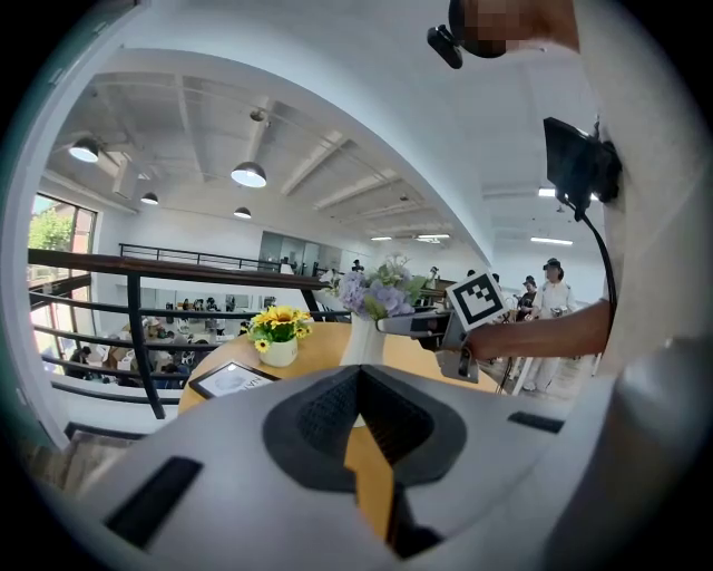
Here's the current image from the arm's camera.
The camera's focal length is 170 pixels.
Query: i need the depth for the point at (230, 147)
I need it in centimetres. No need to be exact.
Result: 247 cm
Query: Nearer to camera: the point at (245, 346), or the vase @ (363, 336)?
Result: the vase @ (363, 336)
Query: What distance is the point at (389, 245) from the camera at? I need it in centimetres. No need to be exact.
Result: 648 cm
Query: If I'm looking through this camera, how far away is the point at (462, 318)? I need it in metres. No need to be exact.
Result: 0.20 m
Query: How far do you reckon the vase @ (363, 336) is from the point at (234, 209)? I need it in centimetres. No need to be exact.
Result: 603 cm
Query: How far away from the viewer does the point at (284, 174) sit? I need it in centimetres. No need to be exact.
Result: 403 cm
